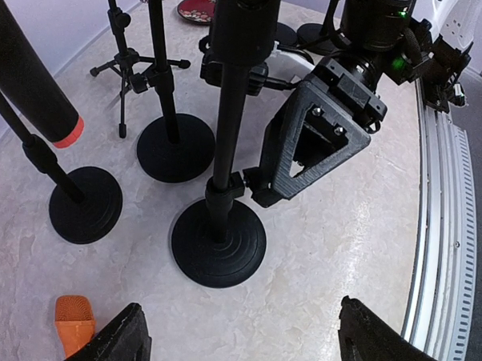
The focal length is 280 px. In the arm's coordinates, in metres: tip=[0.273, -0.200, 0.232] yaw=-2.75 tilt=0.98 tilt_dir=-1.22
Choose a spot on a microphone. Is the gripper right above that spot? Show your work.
Microphone: at (12, 64)
Spot straight below the gripper: (233, 323)
Error right in the picture: about -0.139 m
Error up in the picture: about 0.120 m
Picture right, in the arm's axes = (cos(yaw), sin(yaw)) = (cos(-2.75), sin(-2.75)) = (-0.924, -0.382)
Picture up, in the arm's axes = (-sin(yaw), cos(yaw)) = (0.382, -0.924)
Move = error right * picture right + error up * picture up = -0.139 * (-0.924, -0.382) + 0.120 * (0.382, -0.924) = (0.174, -0.058) m
Goal = tip + move = (0.273, -0.200) + (0.174, -0.058) = (0.447, -0.258) m
Length of the move = sqrt(0.174^2 + (-0.058)^2) = 0.183 m
Lined up (within 0.02 m)? 0.183 >= 0.02, so no
